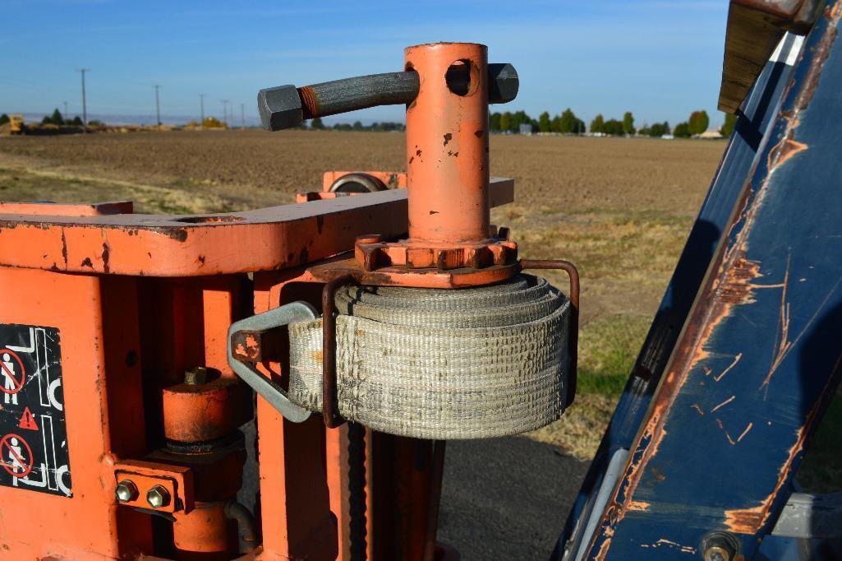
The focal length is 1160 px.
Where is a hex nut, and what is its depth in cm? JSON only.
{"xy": [279, 108], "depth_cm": 102.1}
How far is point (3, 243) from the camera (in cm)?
110.5
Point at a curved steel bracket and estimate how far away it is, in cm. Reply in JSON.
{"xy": [254, 373], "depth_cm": 109.1}
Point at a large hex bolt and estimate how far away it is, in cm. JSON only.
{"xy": [361, 95], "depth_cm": 104.6}
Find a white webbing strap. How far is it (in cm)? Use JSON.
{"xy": [443, 359], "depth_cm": 99.4}
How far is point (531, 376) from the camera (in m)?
1.03
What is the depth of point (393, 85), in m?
1.05
